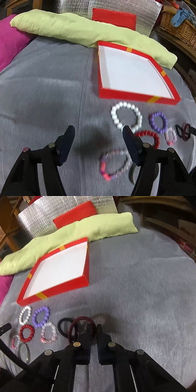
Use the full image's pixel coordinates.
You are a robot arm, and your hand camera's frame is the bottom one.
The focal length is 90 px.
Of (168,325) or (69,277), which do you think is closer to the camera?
(168,325)

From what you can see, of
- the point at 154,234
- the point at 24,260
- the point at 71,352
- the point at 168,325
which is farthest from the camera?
the point at 24,260

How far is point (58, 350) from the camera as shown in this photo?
0.436 feet

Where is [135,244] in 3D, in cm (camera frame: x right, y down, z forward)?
(13.5, -17.9, 27.7)

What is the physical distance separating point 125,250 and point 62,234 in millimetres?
324

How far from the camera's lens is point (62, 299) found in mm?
202

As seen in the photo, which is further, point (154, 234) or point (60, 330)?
point (154, 234)

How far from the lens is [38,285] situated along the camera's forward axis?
27.2 centimetres

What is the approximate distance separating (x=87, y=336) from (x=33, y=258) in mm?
475

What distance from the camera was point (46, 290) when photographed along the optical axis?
19.8 centimetres

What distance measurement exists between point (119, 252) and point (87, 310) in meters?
0.203

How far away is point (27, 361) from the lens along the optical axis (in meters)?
0.125

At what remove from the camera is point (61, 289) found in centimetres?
20.2

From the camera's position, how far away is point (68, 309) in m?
0.180

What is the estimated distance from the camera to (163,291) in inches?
5.85

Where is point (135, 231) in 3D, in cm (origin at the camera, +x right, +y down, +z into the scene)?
(17.8, -29.7, 33.8)

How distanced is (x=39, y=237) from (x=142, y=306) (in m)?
0.841
